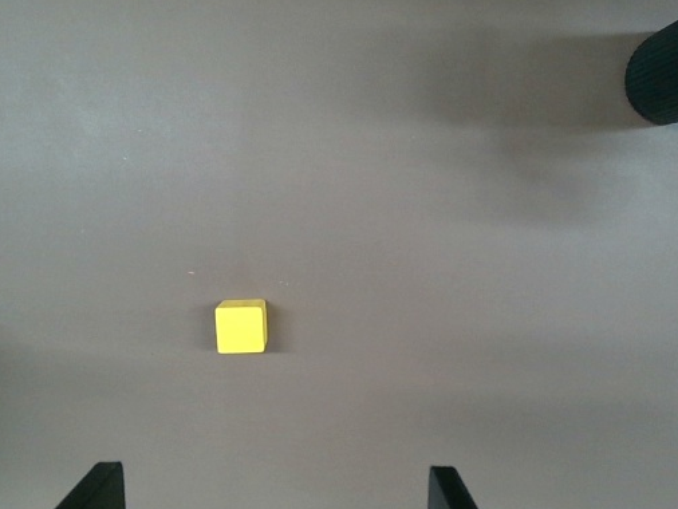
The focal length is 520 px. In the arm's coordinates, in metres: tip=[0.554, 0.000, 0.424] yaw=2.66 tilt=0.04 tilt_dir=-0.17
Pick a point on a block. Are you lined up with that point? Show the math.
Block: pixel (239, 318)
Where the gripper would land: (315, 294)
Error right in the image ≈ -0.077 m
Error up in the image ≈ -0.015 m
Image right, in the arm's axes = (cos(yaw), sin(yaw)) = (cos(2.66), sin(2.66)) = (-0.886, 0.463)
Image up, in the arm's axes = (-sin(yaw), cos(yaw)) = (-0.463, -0.886)
Move = error right × image right + error up × image up = -0.077 × (-0.886, 0.463) + (-0.015) × (-0.463, -0.886) = (0.075, -0.022) m
Target = tip + move = (0.554, 0.000) + (0.075, -0.022) = (0.629, -0.022) m
Length of the move = √(0.075² + (-0.022)²) = 0.078 m
Lined up (within 0.02 m)? 0.078 ≥ 0.02, so no
